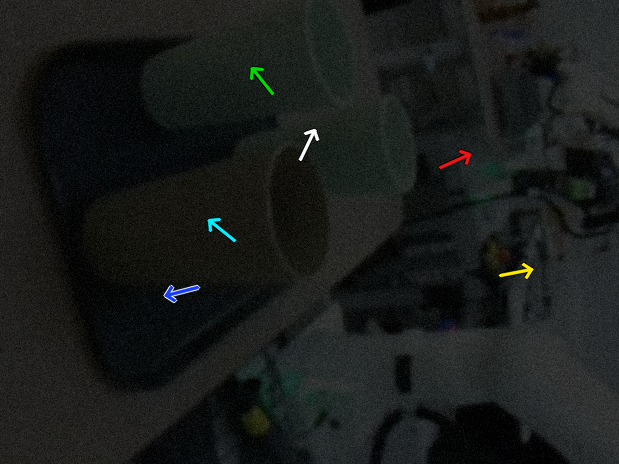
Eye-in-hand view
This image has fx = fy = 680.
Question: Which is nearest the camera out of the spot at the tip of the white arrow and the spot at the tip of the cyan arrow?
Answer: The spot at the tip of the cyan arrow

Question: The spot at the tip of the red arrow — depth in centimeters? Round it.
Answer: 257 centimetres

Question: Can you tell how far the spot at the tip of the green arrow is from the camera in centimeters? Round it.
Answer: 49 centimetres

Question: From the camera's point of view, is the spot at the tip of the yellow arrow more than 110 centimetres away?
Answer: Yes

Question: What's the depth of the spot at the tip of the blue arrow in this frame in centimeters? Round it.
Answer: 54 centimetres

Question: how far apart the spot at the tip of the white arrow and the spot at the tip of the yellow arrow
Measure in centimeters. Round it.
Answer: 230 centimetres

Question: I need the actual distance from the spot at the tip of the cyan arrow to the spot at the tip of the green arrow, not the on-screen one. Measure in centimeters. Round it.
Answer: 14 centimetres

